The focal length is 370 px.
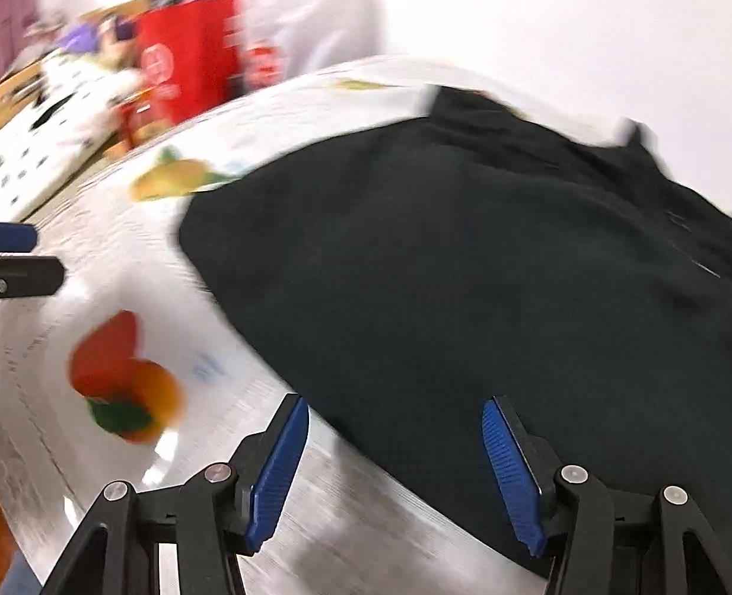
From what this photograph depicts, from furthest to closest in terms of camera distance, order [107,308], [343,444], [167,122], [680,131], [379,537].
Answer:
1. [167,122]
2. [680,131]
3. [107,308]
4. [343,444]
5. [379,537]

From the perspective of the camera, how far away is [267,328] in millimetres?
167

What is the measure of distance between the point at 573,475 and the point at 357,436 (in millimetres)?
93

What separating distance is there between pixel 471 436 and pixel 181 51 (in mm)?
710

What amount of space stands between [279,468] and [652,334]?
20.3 cm

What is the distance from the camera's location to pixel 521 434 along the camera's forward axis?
0.280 feet

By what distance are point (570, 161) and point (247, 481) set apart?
1.064 ft

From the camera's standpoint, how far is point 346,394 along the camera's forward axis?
0.151 meters

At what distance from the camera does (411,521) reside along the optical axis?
0.405 ft

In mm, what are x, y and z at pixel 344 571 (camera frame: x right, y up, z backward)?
(-10, -103, -109)

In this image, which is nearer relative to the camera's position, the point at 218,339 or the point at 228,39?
the point at 218,339

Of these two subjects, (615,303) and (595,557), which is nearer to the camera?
(595,557)

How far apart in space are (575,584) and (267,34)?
68.2 centimetres

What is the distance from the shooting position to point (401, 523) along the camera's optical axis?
0.123 meters

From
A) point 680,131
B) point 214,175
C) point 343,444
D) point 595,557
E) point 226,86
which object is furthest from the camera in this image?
point 226,86

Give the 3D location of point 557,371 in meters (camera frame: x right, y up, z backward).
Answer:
(0.090, -0.035, -0.154)

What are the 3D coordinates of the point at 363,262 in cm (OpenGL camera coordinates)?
(-0.1, 1.8, -18.3)

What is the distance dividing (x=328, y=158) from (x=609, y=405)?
221 mm

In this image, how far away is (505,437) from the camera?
9.0 cm

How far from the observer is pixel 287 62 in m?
0.502

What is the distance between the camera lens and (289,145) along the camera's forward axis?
27.5 cm

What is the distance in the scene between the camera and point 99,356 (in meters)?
0.135

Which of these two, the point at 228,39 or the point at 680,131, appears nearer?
the point at 680,131
